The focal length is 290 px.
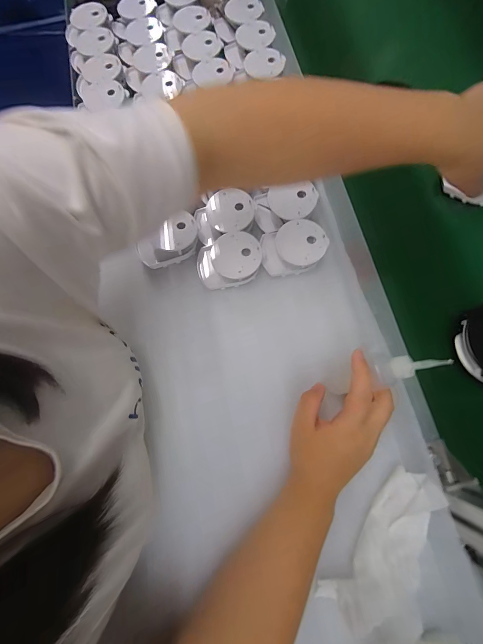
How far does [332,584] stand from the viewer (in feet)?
0.919

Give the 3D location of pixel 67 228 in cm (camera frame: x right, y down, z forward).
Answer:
(-11.0, -5.9, 18.0)

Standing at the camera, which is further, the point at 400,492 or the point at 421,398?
the point at 421,398

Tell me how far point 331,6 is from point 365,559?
1.334 metres

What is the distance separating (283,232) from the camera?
365 millimetres

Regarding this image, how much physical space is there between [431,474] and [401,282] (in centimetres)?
31.3

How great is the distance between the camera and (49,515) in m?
0.184

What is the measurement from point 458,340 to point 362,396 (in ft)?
0.591

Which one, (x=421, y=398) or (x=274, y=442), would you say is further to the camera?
(x=421, y=398)

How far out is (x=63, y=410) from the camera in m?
0.227

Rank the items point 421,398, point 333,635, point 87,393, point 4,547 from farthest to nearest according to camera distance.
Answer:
point 421,398 → point 333,635 → point 87,393 → point 4,547

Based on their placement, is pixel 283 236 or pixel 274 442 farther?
pixel 283 236

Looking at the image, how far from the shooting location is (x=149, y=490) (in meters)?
0.277

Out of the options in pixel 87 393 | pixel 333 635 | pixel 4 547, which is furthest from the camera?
pixel 333 635

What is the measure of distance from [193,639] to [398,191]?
0.608 meters

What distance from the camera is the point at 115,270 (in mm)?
337

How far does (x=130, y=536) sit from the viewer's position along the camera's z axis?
0.240 meters

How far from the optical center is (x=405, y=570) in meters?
0.275

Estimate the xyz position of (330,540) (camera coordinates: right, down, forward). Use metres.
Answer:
(0.094, 0.231, 0.302)

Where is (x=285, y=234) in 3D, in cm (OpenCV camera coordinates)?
(5.6, -11.1, 36.4)

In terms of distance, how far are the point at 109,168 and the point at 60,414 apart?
0.185 metres

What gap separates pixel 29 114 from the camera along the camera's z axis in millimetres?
172

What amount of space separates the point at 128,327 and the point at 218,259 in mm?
139
